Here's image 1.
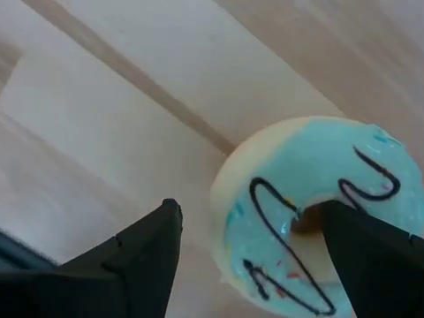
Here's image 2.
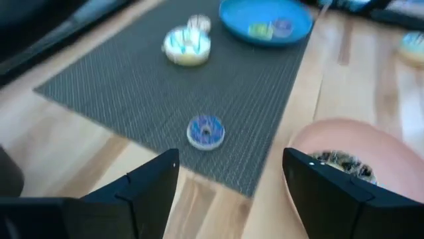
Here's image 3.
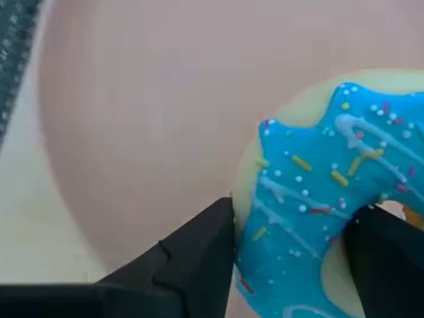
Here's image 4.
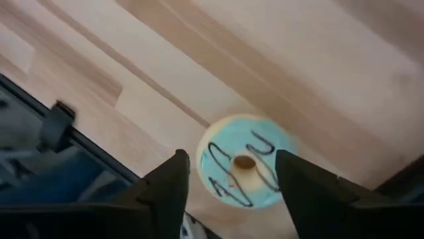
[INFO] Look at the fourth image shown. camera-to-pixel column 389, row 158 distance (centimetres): 16.0
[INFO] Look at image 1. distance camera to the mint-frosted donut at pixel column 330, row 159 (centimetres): 9.2
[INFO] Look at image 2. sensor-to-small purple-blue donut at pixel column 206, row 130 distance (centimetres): 28.6
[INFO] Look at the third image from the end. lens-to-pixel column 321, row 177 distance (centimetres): 7.5
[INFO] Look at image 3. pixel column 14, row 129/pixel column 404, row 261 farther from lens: pixel column 14, row 129
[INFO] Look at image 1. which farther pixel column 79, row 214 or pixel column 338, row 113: pixel column 79, row 214
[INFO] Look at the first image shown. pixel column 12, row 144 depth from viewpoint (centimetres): 12.3
